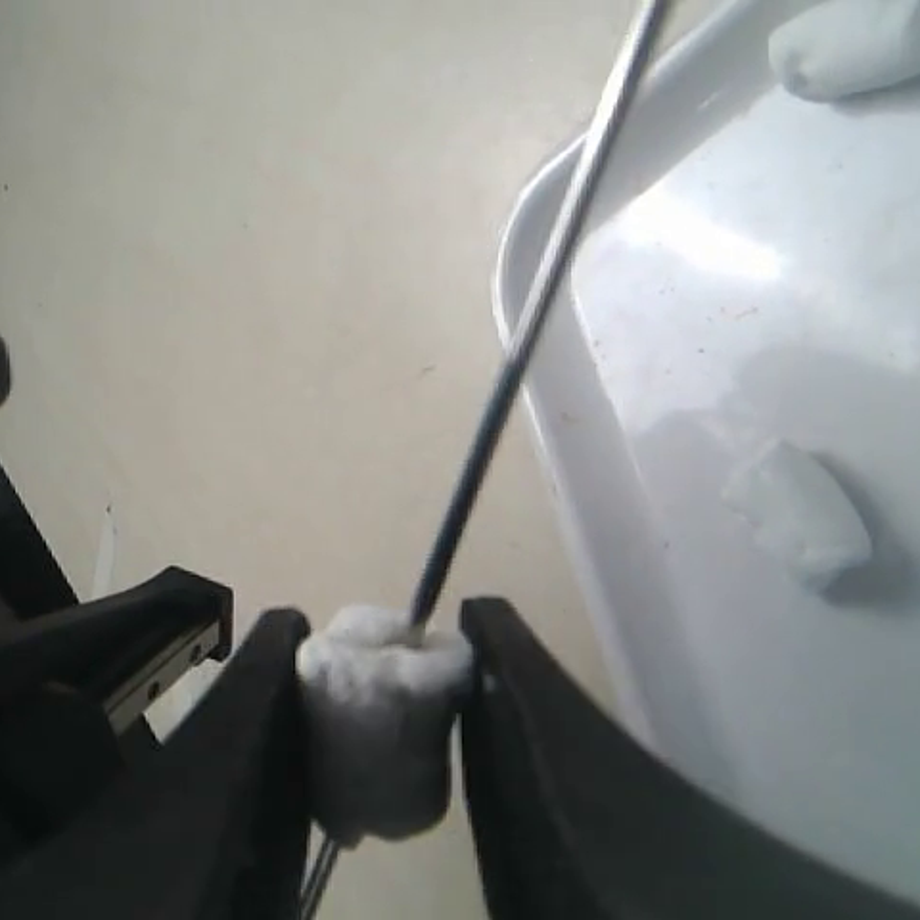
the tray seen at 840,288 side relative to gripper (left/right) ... right
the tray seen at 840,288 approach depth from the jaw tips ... 0.071 meters
